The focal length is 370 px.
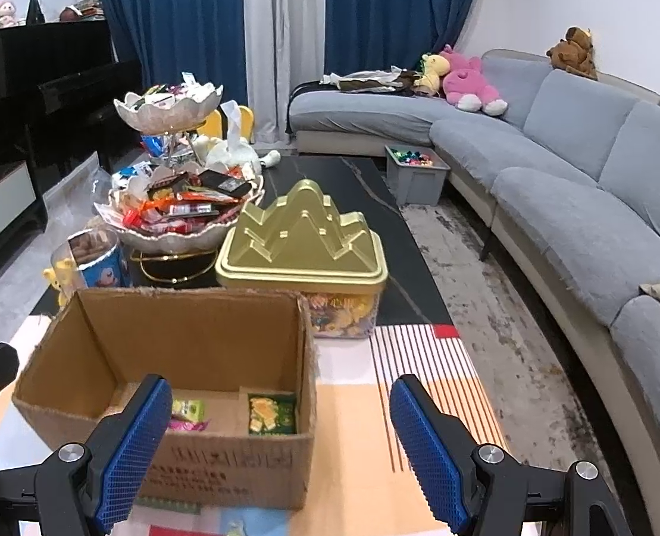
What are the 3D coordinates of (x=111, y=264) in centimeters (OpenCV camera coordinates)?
(-25.4, -0.6, 37.5)

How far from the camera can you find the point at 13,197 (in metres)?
1.14

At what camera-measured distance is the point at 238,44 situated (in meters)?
2.09

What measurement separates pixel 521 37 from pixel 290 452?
110.07 inches

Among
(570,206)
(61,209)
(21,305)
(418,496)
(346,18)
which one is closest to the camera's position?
(418,496)

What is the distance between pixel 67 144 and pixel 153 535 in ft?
6.85

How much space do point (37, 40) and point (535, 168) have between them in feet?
7.99

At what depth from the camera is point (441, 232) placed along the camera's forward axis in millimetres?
1540

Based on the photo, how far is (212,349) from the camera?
0.35 m

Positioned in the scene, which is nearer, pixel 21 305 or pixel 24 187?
pixel 21 305

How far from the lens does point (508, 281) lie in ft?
4.20

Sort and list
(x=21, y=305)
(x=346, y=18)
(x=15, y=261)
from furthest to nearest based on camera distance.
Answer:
1. (x=346, y=18)
2. (x=15, y=261)
3. (x=21, y=305)

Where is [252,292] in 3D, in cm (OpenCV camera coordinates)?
(-6.7, 2.1, 31.6)

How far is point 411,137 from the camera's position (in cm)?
180.5

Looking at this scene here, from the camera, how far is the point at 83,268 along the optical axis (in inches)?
13.69

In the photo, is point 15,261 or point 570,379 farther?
point 15,261

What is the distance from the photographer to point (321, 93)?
6.155 ft

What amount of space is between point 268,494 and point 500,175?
122.4cm

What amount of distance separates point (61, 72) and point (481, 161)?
229.9 centimetres

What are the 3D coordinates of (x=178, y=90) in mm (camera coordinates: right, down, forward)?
(-264, -328, 571)

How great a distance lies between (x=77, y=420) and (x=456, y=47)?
2995mm

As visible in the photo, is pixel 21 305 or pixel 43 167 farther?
pixel 43 167

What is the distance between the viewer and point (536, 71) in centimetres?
170.1
